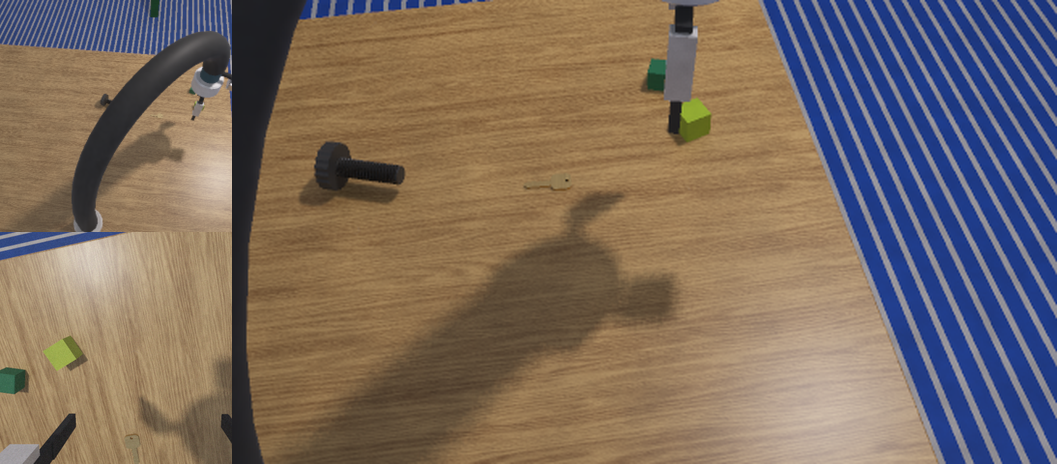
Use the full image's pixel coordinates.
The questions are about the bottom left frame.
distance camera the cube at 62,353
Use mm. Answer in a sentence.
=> The cube at 62,353 appears at a camera distance of 260 mm.
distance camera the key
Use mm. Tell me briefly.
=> The key appears at a camera distance of 312 mm.
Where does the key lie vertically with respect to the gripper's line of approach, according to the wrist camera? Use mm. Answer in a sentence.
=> To bring the jaws onto the key vertically in the wrist view, the gripper should travel 111 mm down.
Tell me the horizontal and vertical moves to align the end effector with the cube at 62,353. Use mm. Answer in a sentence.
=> To point right at the cube at 62,353, I need to shift 100 mm left and 26 mm up.
